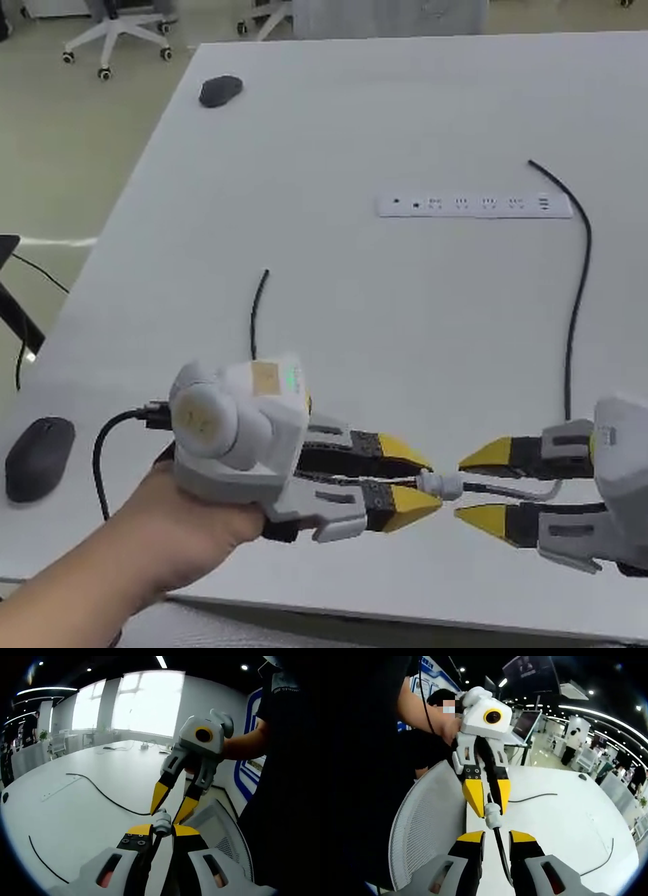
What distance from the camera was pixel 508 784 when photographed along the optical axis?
15.8 centimetres

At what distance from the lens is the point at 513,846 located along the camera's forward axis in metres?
0.07

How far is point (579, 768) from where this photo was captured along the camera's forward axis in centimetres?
247.0

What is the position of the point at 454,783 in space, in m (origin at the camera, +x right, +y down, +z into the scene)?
(-0.140, 0.011, 0.371)

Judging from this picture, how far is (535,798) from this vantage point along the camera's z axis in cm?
44.9

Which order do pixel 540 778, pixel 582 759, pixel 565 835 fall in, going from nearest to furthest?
pixel 565 835
pixel 540 778
pixel 582 759

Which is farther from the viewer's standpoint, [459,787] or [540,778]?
[540,778]

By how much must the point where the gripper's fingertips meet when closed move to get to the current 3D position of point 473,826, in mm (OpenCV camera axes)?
(-63, 83, 180)

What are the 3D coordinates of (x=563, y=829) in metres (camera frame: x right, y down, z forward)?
(0.273, 0.191, 0.310)

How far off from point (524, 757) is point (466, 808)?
2.080ft

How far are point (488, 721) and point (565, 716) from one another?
644.0 centimetres

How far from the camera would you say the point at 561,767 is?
2.84 m

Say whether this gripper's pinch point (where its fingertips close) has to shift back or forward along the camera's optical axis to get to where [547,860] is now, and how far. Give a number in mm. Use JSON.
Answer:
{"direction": "back", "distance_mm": 80}

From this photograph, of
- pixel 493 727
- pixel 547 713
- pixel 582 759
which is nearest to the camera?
pixel 493 727

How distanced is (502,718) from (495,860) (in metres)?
0.32

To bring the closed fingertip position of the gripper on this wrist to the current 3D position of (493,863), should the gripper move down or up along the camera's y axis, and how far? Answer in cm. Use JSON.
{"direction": "down", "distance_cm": 15.7}

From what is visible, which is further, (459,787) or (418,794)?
(459,787)

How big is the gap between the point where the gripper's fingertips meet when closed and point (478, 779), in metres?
0.07

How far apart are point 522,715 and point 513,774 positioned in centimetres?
53.1

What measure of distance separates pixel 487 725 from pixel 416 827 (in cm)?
24.3

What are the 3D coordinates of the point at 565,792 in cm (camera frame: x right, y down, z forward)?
(43.0, 7.0, 51.3)

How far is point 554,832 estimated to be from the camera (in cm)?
30.3

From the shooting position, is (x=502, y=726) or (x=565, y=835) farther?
(x=565, y=835)

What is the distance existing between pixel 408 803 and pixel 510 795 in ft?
1.25

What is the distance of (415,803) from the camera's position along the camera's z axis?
0.19 meters

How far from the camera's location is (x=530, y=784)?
531 mm

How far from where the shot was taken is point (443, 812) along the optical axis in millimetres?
270
